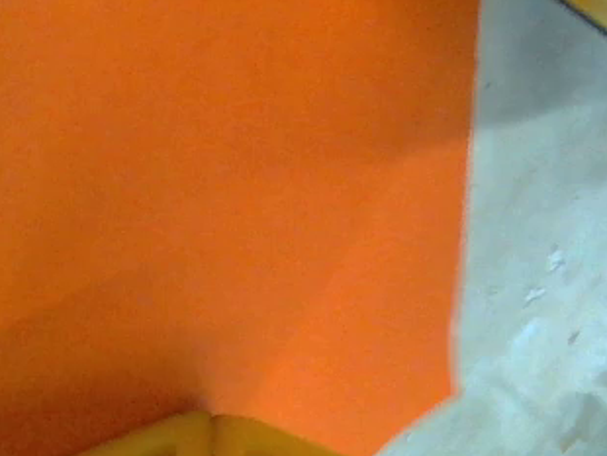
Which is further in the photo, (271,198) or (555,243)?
(555,243)

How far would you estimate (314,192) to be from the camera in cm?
9.8

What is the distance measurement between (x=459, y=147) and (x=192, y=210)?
0.06 m

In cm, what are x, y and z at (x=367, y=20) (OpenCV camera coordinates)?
(0.8, -2.5, 9.4)

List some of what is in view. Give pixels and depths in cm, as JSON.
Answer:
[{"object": "paper", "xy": [81, 73], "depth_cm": 6.3}]

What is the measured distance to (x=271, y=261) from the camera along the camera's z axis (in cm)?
9.5

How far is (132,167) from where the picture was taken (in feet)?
0.23

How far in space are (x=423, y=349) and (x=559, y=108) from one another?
0.06 metres

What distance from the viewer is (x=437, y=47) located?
0.357 feet

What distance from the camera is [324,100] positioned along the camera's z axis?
92 millimetres

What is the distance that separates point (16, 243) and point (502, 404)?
14.5 cm

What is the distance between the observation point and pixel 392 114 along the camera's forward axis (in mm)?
106

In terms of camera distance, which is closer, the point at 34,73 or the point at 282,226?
the point at 34,73

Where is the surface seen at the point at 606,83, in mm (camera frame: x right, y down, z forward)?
(64, -31, 172)

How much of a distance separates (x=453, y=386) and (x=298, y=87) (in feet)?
0.28

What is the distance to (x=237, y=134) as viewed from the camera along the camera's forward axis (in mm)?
82

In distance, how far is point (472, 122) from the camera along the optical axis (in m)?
0.13
